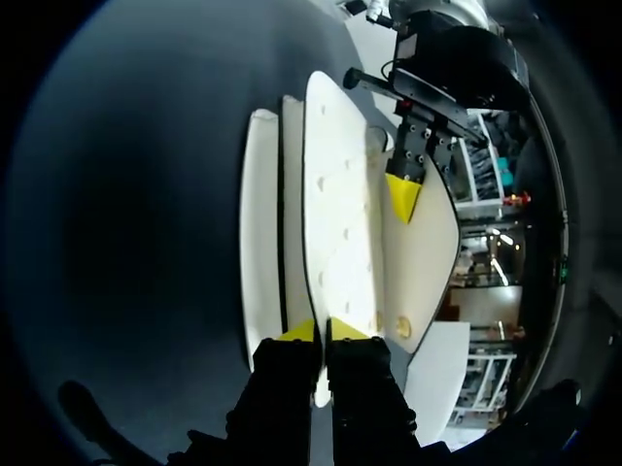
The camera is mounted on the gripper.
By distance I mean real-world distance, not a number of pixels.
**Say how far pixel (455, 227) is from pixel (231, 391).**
18.2 cm

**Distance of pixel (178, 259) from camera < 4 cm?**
no

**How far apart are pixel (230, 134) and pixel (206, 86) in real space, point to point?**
4.7 cm

